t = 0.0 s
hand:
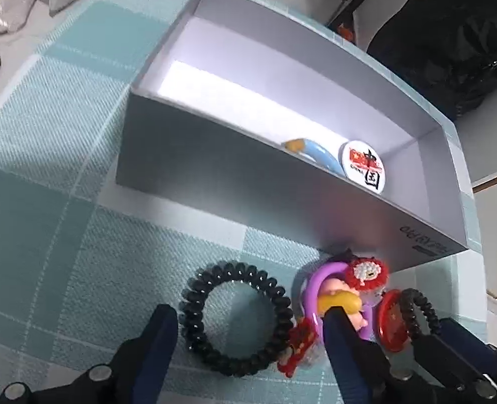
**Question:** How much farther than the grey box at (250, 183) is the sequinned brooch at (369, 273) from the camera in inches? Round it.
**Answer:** 1

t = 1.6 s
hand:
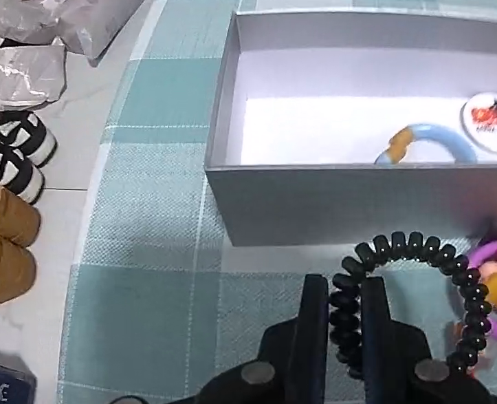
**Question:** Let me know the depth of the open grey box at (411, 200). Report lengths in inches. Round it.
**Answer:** 6

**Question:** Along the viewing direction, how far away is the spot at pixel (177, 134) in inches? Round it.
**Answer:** 9

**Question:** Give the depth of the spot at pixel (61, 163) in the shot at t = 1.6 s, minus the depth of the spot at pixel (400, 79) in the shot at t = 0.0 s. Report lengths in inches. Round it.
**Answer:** 19

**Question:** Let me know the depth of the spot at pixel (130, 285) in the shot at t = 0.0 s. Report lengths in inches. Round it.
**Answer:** 5

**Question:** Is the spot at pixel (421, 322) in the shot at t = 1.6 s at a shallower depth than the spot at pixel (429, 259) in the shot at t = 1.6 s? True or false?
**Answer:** False.

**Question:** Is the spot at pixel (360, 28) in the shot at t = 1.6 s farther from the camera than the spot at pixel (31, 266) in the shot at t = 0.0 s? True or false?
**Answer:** True.

